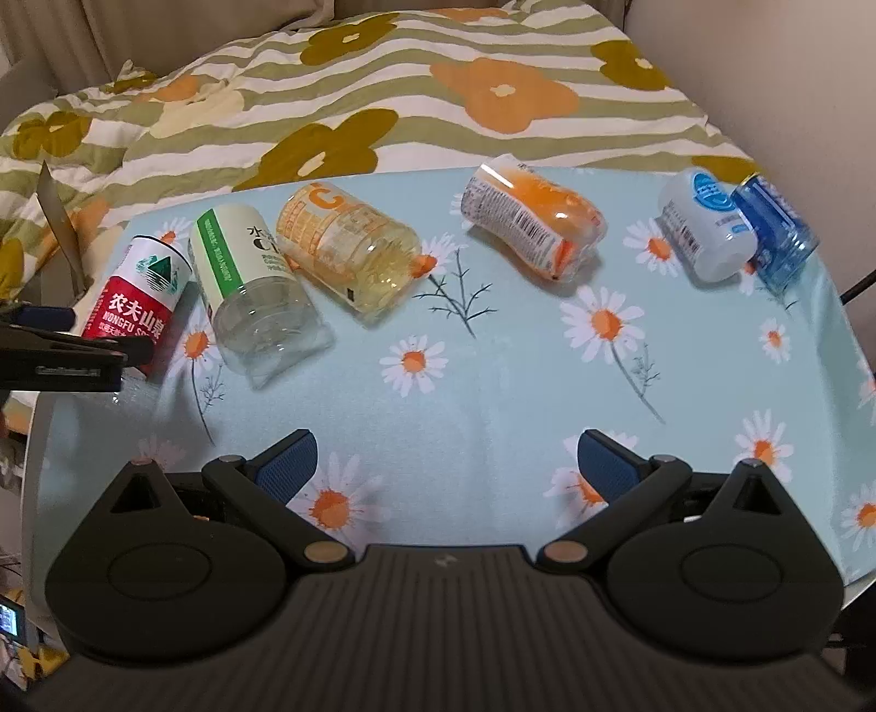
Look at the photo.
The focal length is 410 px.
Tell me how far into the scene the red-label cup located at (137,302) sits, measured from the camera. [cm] The red-label cup located at (137,302) sits about 21.6 centimetres away.
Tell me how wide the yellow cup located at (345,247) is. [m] Something like 0.059 metres.
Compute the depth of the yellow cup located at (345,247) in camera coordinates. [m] Estimated at 0.228 metres.
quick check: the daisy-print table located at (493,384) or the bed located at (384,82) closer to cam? The daisy-print table.
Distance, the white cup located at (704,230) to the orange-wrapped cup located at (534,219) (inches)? ~5.3 inches
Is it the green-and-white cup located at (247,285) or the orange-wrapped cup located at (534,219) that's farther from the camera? The orange-wrapped cup is further.
